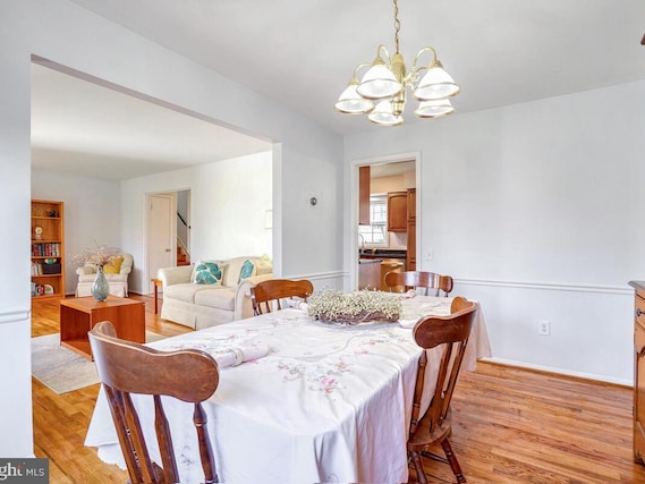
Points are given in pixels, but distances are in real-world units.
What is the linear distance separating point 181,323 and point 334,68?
12.1 ft

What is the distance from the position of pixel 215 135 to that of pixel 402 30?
285 cm

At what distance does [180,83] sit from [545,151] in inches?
114

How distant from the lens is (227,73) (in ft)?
8.58

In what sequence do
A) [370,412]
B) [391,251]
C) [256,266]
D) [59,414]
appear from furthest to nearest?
[391,251] → [256,266] → [59,414] → [370,412]

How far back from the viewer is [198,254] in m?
6.31

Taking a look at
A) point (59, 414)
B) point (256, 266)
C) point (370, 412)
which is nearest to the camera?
point (370, 412)

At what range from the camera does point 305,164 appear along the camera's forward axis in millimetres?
3511

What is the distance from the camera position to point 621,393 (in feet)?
8.31

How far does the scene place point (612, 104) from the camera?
2.67 metres

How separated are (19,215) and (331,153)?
281 cm

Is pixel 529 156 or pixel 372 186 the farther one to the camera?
pixel 372 186

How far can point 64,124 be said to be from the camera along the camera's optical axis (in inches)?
153

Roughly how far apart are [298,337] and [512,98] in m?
2.77

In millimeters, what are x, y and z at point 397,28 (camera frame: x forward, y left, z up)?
(1866, -400, 1137)

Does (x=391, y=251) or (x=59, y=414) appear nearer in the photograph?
(x=59, y=414)

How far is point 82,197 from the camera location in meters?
7.15

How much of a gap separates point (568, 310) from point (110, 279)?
22.6 feet

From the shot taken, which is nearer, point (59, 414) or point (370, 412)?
point (370, 412)

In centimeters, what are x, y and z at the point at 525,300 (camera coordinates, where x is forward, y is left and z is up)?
(304, -178, -52)

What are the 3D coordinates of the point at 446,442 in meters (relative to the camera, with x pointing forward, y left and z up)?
(1.53, -0.54, -0.88)

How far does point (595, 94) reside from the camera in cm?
272

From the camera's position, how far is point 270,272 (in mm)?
4633
